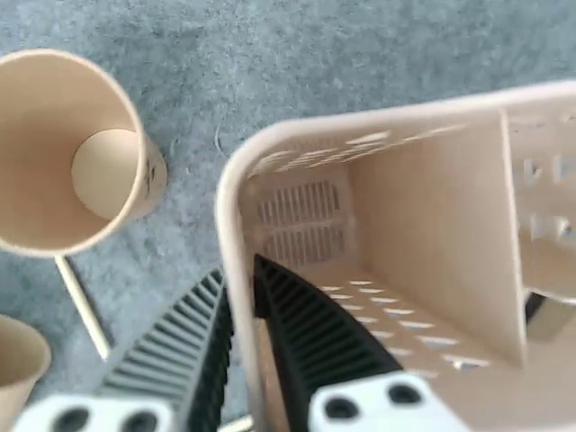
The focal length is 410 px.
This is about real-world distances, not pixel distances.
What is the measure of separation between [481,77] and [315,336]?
215 mm

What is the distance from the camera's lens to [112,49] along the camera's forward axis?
24.2 cm

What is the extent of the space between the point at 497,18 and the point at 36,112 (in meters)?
0.249

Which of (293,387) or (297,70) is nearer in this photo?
(293,387)

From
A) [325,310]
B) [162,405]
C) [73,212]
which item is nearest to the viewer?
[162,405]

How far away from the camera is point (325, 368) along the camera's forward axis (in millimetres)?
86

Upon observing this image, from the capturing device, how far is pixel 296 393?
8.3 cm

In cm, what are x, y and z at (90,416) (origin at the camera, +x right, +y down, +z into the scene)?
(-3.3, 3.5, 7.2)

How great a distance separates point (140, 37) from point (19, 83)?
0.098m

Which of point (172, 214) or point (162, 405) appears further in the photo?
point (172, 214)

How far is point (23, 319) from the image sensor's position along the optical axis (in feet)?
0.793

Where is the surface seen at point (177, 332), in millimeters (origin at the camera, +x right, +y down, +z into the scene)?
(-24, 28, 96)

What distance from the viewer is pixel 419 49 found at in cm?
24.1

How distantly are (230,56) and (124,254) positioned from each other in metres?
0.133

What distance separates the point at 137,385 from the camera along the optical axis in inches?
3.24

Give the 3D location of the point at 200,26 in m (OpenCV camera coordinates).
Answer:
(-0.047, -0.109, 0.240)

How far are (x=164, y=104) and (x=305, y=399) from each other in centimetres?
20.5

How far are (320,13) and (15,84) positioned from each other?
163 millimetres

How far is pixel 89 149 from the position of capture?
8.94 inches

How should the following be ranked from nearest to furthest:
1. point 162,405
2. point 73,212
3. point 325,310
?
point 162,405
point 325,310
point 73,212

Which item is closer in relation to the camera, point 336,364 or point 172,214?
point 336,364

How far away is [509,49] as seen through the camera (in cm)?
24.2

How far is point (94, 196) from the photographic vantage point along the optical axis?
0.231 metres
